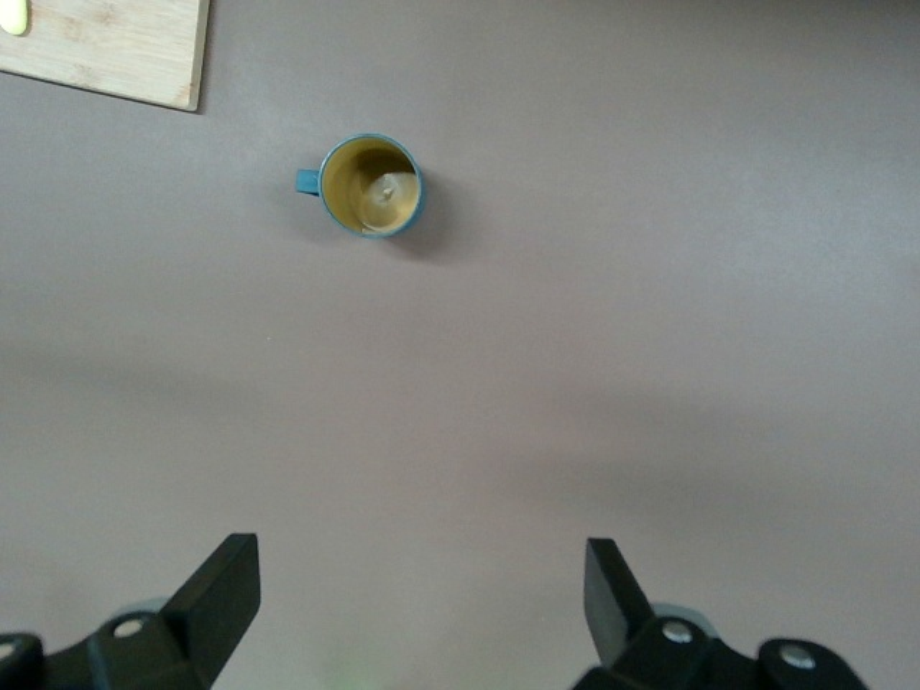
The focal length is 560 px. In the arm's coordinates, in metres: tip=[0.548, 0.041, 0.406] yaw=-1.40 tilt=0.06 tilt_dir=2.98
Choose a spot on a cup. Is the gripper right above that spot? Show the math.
Cup: pixel (368, 186)
Where the gripper would land: (456, 337)
Gap right in the image ≈ -0.084 m
Gap up in the image ≈ 0.149 m
Image right, in the arm's axes = (cos(yaw), sin(yaw)) = (cos(-1.40), sin(-1.40)) = (0.170, -0.985)
Image up, in the arm's axes = (-sin(yaw), cos(yaw)) = (0.985, 0.170)
Move = gap right × image right + gap up × image up = -0.084 × (0.170, -0.985) + 0.149 × (0.985, 0.170) = (0.132, 0.108) m
Target = tip + move = (0.548, 0.041) + (0.132, 0.108) = (0.680, 0.149) m
Length of the move = √(0.132² + 0.108²) = 0.171 m
Lined up (within 0.02 m)? 0.171 ≥ 0.02, so no
